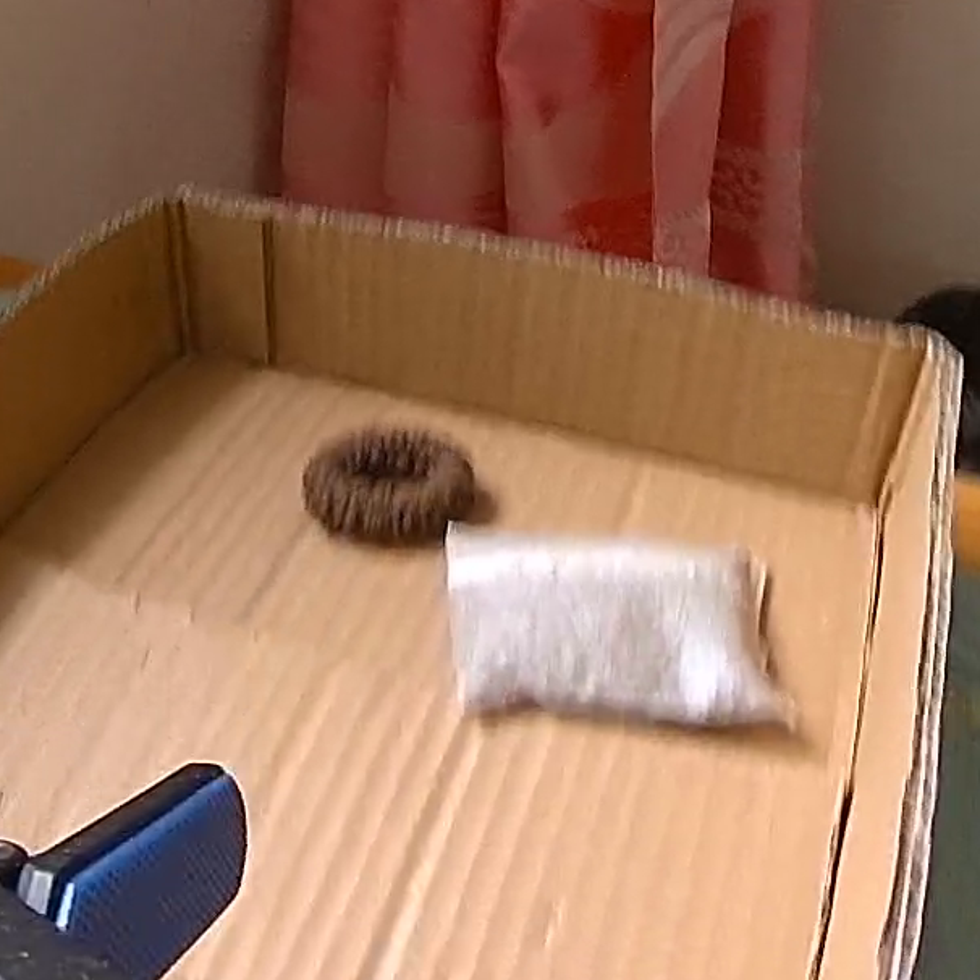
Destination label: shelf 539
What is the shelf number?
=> Shelf 539
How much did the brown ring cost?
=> Can't tell from the photo.
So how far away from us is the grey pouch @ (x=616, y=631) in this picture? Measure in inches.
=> 11.4
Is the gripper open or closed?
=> It isn't clear, as only one blue-and-black part that may be a gripper finger is in view.
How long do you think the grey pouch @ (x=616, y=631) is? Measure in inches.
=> 3.1
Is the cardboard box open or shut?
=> The cardboard box is open at the top.
